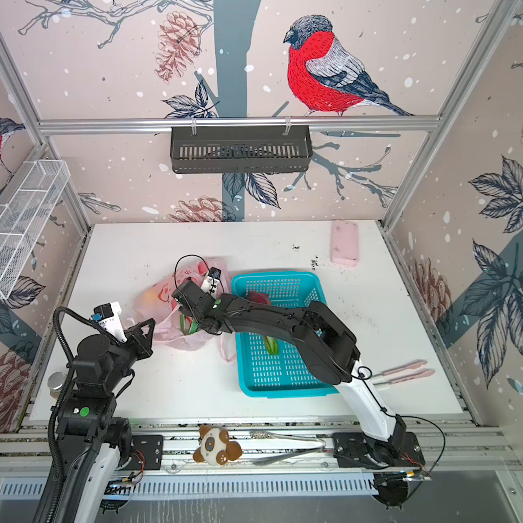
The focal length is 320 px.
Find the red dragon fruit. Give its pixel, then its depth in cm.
(252, 297), 93.2 cm
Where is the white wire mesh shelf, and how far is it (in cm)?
(0, 254), 74.5 cm
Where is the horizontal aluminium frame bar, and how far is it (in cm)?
(44, 125), 96.3 cm
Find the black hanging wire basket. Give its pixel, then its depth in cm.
(221, 149), 109.9 cm
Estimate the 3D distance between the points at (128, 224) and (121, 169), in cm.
23.7
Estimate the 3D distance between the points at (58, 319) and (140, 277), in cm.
54.0
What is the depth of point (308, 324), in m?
0.590
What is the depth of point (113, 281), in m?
1.080
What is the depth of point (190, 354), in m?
0.910
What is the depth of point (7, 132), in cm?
86.9
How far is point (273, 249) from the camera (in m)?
1.178
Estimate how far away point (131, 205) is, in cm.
123.5
